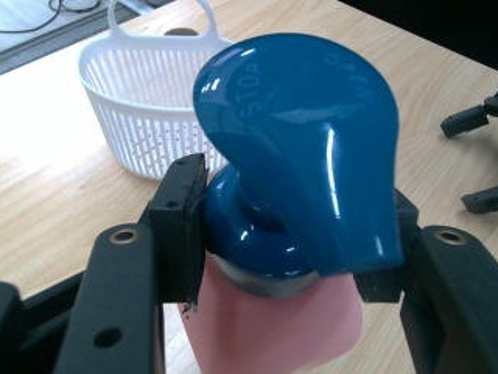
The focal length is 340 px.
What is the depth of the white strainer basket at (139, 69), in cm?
29.5
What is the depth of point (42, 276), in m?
0.259
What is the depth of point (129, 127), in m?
0.257
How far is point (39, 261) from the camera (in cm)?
26.6
